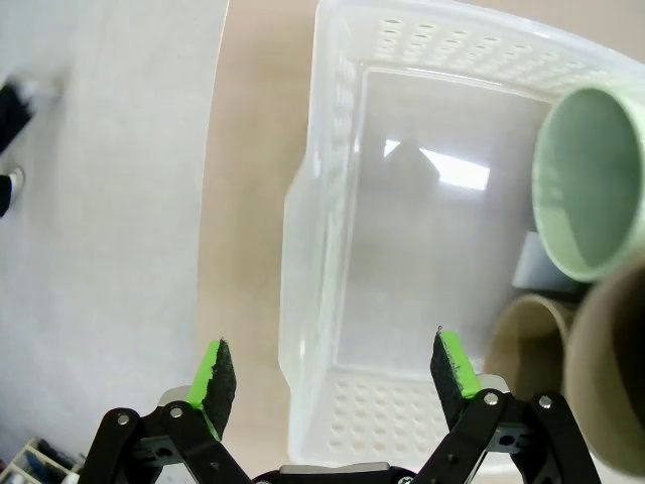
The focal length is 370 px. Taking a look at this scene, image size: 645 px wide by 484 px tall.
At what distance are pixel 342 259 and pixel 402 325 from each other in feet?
0.189

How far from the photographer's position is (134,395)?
1.318m

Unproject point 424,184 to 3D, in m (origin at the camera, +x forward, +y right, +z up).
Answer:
(0.190, 0.055, 0.034)

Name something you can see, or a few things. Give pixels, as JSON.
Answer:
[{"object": "basket", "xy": [333, 182]}]

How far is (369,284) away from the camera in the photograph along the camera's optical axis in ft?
0.703

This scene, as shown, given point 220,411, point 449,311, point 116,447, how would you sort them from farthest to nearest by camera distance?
1. point 449,311
2. point 220,411
3. point 116,447

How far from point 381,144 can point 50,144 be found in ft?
4.300

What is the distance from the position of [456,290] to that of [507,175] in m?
0.074

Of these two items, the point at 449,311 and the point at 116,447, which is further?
the point at 449,311

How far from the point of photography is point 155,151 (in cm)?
96.5

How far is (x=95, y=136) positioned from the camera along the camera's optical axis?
0.969 metres

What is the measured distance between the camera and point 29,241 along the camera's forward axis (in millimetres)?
1140

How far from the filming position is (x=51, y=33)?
86.7cm

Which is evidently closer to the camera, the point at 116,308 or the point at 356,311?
the point at 356,311

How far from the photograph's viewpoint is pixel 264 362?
0.244 metres

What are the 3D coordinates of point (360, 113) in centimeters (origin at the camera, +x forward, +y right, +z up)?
(18.0, 2.0, 6.9)

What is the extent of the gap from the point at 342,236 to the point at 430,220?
0.166 ft

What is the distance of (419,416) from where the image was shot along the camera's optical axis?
205 millimetres
